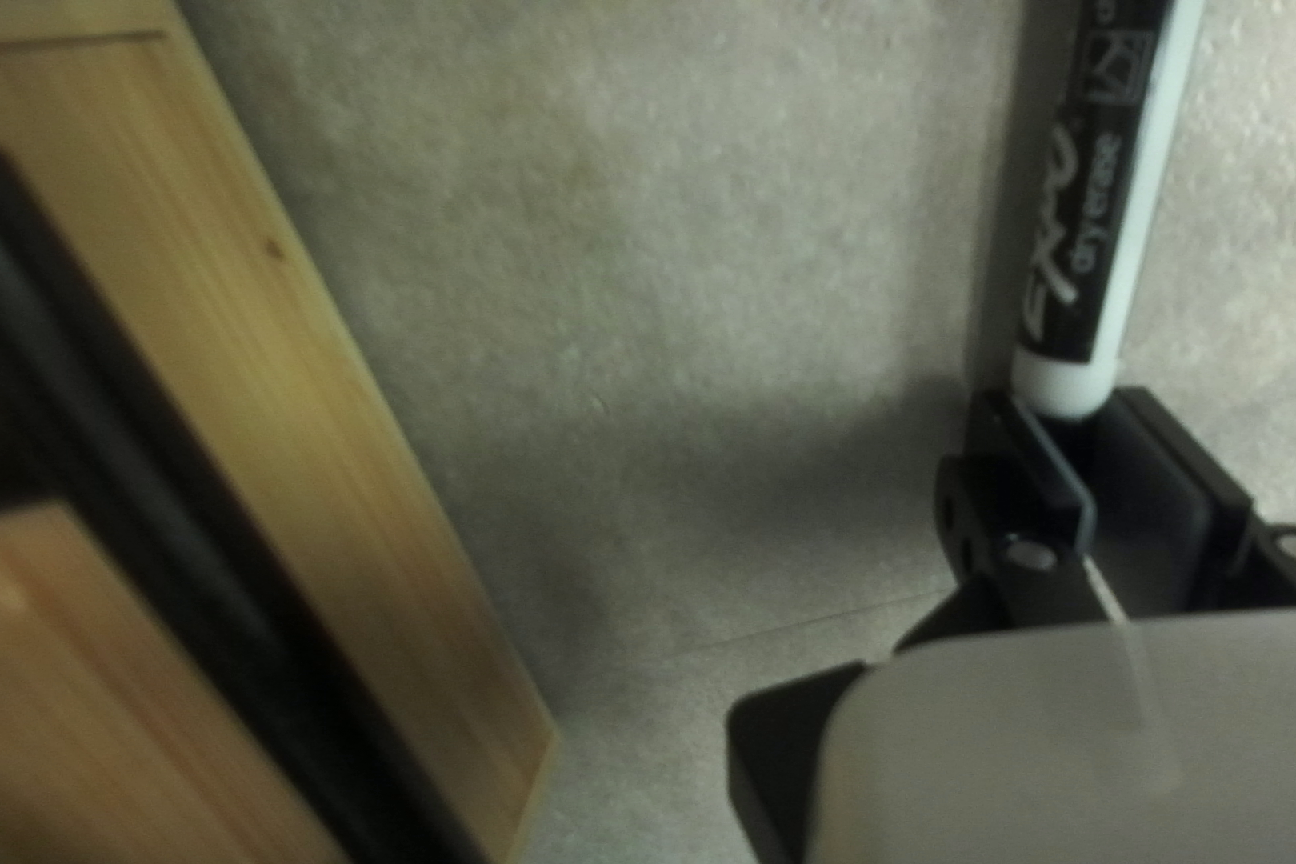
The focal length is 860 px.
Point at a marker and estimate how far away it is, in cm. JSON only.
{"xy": [1114, 127], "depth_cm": 12.8}
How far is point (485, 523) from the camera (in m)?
0.187
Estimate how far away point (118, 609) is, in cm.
10.1
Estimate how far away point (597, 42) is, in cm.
14.0
